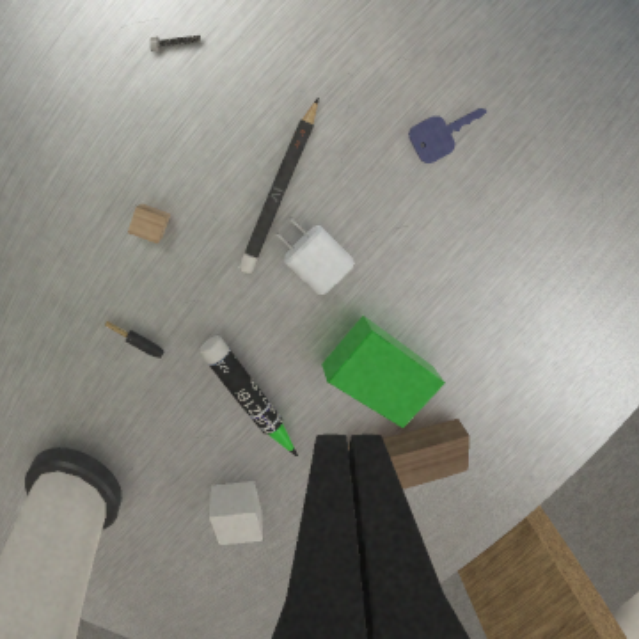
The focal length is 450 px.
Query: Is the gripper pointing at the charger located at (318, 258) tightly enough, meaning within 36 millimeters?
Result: Yes
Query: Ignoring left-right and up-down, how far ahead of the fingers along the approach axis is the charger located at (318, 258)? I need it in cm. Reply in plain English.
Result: Ignoring sideways offset, the charger located at (318, 258) is ahead of the fingertips along the gripper's axis by 18.7 centimeters.
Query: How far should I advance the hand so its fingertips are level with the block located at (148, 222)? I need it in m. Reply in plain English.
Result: Ignoring sideways offset, the block located at (148, 222) is ahead of the fingertips along the gripper's axis by 0.180 meters.
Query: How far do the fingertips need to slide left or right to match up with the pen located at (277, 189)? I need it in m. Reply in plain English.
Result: The TCP must translate sideways to align with the pen located at (277, 189), by 0.028 meters left.
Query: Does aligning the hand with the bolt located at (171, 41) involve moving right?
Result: No
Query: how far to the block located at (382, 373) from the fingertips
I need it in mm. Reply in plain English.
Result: The block located at (382, 373) sits 210 millimeters from the gripper's fingertips.
